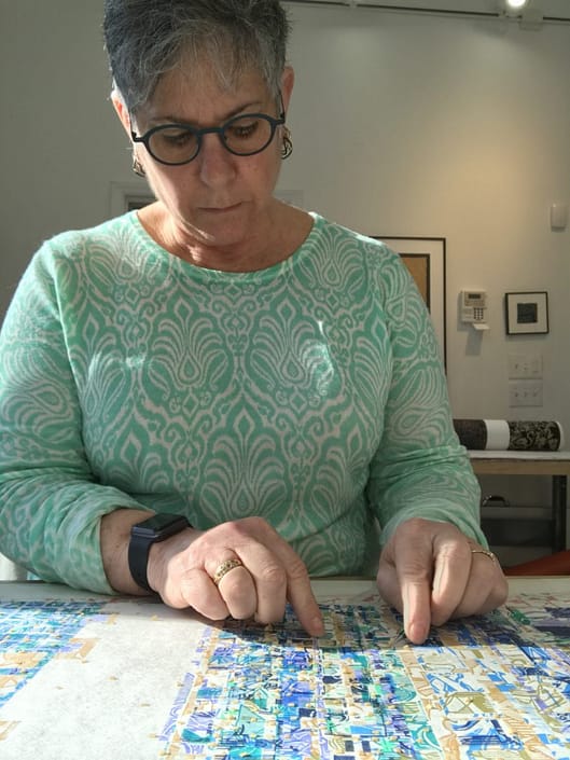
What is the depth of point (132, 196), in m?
3.82
